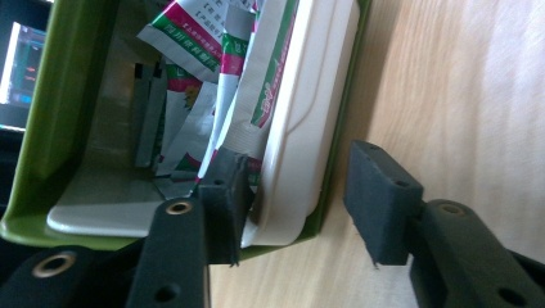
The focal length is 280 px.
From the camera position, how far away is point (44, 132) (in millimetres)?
93

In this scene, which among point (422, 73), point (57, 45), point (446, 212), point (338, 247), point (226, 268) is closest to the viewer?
point (446, 212)

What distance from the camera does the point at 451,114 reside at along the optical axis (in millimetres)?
107

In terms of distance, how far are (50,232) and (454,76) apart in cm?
14.6

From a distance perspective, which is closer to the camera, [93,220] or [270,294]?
[93,220]

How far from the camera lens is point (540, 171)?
82 millimetres

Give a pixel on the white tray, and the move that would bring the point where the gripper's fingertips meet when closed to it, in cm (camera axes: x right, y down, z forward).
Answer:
(302, 128), offset (0.2, -1.8, -0.1)

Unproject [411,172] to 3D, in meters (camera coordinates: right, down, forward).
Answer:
(0.058, 0.008, 0.116)

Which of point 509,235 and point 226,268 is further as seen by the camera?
point 226,268

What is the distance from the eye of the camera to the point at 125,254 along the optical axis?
0.063 m

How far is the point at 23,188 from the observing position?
90mm

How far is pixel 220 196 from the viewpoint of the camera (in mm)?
76

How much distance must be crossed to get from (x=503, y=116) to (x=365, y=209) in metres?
0.057

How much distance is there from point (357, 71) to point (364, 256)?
9.6cm

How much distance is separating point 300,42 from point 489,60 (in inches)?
2.68

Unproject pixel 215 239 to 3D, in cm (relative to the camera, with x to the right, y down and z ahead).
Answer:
(-1.6, 2.4, 7.9)

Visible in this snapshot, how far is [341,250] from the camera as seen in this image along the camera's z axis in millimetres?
140

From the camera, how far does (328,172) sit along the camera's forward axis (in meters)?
0.154
